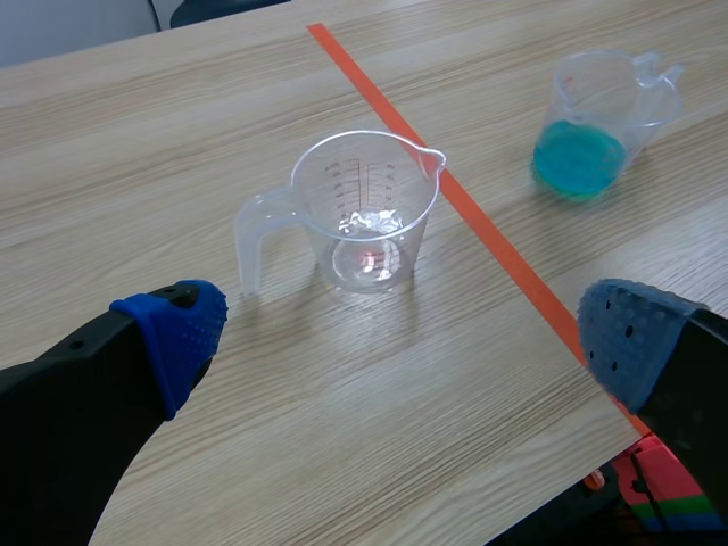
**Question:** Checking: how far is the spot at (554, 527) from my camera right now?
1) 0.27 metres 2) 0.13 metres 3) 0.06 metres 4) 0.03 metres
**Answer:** 1

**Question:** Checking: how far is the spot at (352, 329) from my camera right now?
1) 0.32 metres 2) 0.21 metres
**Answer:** 1

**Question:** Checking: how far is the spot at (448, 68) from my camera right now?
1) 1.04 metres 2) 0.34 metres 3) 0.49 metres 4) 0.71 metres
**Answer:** 3

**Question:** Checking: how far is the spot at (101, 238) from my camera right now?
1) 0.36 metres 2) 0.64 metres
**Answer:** 1

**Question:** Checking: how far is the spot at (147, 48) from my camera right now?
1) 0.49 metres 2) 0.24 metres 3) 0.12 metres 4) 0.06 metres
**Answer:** 1

